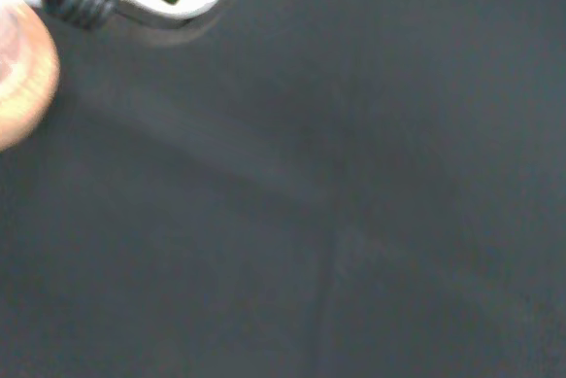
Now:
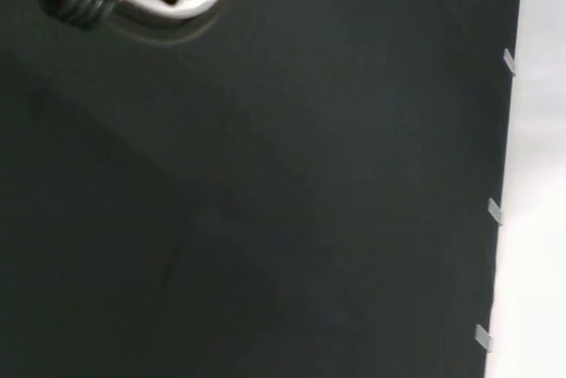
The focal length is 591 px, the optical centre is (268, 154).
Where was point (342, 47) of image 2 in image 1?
[456, 36]
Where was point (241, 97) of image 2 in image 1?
[358, 113]
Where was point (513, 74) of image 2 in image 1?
out of view
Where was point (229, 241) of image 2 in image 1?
[378, 255]
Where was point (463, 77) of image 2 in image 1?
out of view
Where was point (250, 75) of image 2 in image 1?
[364, 89]
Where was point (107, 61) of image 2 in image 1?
[225, 113]
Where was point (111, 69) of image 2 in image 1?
[230, 119]
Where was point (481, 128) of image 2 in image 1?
out of view
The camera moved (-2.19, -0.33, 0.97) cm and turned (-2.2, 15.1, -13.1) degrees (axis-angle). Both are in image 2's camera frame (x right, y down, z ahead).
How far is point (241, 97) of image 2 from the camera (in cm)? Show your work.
Match in image 1: (358, 113)
Lens distortion: small
Corrected for the turn = (358, 113) rotated by (2.2, -15.1, 13.1) degrees = (212, 94)
Disparity in x = 212 - 241 = -29 px
Pixels from centre = 212 - 268 = -56 px
Depth = (focal length × move right - pixels from centre × move ahead) / disparity = (591 × (-2.19) - (-56) × 0.97) / (-29) = (-1294.29 - (-54.32)) / (-29) = -1239.97 / (-29) = 42.8 cm
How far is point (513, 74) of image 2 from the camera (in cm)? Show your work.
Match in image 1: out of view, so can't triangulate
Depth by eye ≈ 90.2 cm
